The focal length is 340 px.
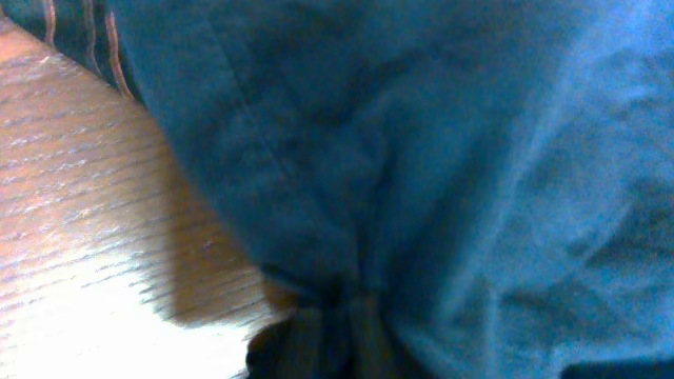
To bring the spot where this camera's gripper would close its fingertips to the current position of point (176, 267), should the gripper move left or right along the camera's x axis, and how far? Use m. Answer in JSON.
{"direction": "left", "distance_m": 0.049}

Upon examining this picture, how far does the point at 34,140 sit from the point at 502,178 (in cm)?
14.8

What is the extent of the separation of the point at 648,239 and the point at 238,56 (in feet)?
0.57

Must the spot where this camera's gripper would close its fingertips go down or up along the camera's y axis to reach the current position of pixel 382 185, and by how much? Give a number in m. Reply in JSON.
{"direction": "up", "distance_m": 0.036}

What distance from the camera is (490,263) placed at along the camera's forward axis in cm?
12.6

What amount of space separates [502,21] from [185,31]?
0.355ft

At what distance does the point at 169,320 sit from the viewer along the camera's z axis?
10.7 cm

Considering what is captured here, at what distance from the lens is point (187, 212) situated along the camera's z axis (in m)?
0.11

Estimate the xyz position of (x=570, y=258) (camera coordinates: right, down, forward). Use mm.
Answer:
(94, 28, 135)

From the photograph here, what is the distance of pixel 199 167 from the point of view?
0.11 m

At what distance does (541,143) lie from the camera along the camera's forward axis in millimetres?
129

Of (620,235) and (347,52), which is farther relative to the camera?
(620,235)

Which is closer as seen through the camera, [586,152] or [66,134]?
[66,134]

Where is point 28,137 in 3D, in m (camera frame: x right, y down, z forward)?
(-0.084, -0.014, 0.093)

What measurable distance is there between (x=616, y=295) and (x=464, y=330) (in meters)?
0.07

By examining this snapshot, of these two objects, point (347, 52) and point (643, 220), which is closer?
point (347, 52)

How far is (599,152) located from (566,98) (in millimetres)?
27

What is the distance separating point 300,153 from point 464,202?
0.06 meters

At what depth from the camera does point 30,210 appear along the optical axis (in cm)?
9.4

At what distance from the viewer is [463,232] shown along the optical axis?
0.12 meters

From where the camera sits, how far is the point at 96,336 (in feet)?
0.33

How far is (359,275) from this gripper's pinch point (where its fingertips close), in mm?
27

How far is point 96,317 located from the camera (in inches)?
3.97

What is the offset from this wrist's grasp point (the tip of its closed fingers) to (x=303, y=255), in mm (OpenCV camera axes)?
(-10, -13, 18)

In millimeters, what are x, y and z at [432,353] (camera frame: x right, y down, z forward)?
(36, 61, 126)
